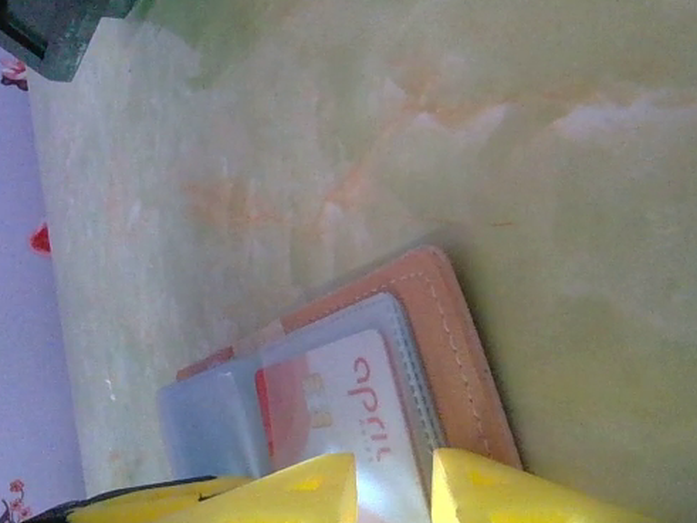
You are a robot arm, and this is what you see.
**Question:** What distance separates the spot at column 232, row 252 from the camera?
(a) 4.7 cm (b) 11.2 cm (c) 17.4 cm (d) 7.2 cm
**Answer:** c

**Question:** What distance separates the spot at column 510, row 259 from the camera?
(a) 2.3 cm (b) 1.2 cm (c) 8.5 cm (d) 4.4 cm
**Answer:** c

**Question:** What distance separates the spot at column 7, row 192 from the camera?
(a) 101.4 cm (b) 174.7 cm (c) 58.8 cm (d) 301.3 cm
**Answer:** c

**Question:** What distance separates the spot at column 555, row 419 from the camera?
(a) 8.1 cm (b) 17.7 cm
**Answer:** a

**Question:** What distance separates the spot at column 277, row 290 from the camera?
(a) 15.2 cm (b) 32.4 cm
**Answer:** a

